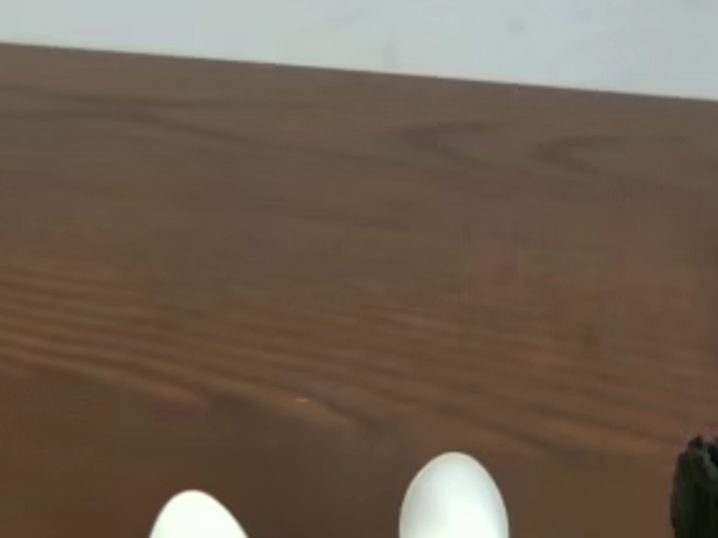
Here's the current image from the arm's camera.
- depth at the spot at [168, 316] (mm): 376
- how much farther the spot at [271, 306] is than the spot at [355, 412] (mm): 51
- camera range to the spot at [195, 514] (mm): 275
